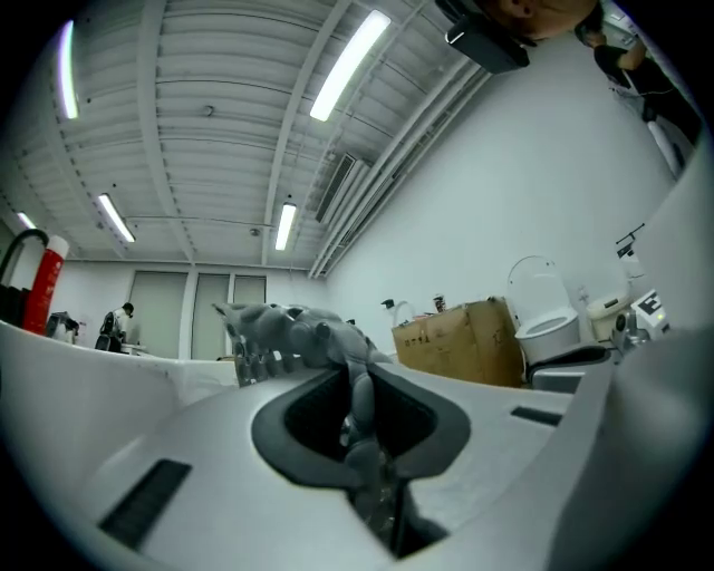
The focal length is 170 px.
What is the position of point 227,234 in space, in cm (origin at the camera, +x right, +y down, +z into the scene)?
(-245.9, -95.1, 266.5)

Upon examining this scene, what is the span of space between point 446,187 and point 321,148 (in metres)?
1.665

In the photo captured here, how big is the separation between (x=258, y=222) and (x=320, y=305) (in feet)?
7.710

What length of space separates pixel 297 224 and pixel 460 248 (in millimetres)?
2684

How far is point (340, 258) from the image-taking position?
12.541 ft

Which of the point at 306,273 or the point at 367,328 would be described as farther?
the point at 306,273

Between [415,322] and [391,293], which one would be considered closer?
[415,322]

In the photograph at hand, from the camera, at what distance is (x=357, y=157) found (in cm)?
207.1

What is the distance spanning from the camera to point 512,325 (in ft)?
3.096

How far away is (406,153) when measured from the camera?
1.838m

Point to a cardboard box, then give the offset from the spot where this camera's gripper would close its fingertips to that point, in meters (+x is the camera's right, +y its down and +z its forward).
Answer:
(457, 340), offset (0.462, 0.208, 0.585)

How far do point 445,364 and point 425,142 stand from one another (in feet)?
8.700

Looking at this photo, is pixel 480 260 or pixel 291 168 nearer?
pixel 480 260

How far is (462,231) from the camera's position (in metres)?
1.544

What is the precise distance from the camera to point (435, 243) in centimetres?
182.0

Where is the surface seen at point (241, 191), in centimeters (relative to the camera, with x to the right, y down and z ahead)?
(-172.0, -139.9, 203.7)

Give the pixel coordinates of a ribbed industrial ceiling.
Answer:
[223, 110]

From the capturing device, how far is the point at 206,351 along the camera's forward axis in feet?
8.357

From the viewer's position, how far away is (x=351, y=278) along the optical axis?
3333 mm

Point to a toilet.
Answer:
[542, 308]
